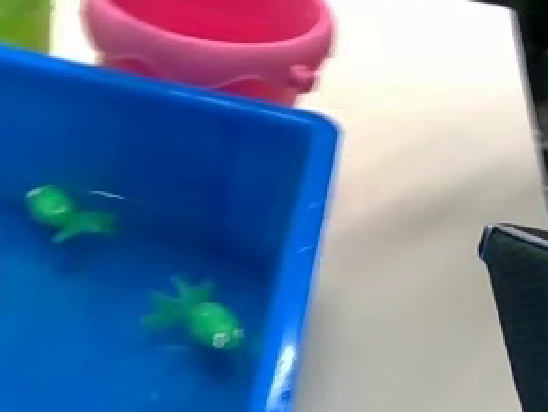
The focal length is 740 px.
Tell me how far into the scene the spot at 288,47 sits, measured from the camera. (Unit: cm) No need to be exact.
approximately 32 cm
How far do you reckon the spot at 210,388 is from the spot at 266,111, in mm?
approximately 108 mm
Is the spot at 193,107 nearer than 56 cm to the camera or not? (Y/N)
Y
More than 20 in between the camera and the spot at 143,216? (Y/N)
N
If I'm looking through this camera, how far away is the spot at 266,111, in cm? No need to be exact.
approximately 29 cm
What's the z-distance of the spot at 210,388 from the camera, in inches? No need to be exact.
approximately 11 in
